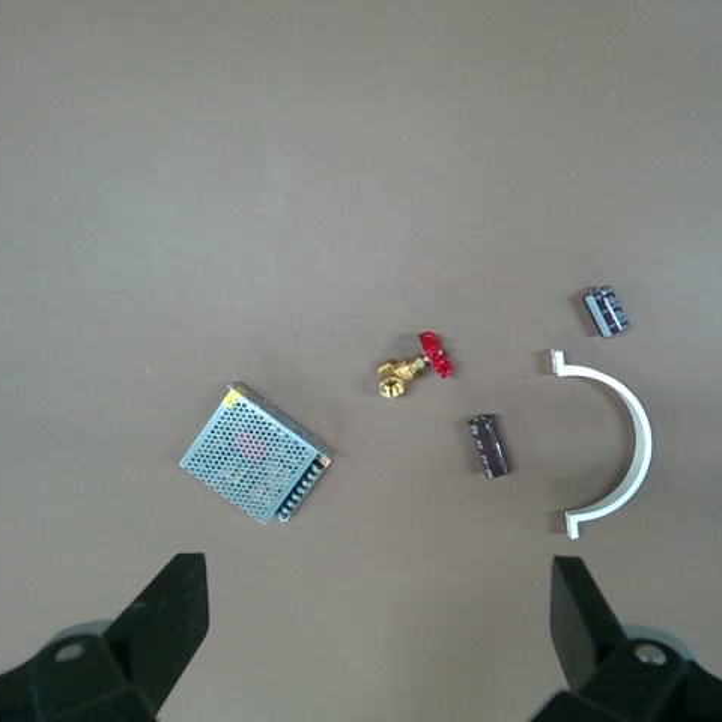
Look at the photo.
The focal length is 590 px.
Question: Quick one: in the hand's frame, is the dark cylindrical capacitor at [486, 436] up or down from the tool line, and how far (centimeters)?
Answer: Down: 4.8 cm.

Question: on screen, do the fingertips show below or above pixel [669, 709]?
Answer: Above.

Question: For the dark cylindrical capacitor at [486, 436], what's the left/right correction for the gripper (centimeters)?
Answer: Right: 8.3 cm.

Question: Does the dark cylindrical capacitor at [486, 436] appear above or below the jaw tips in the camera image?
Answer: Above.

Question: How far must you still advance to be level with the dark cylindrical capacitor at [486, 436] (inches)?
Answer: 17.2 in.

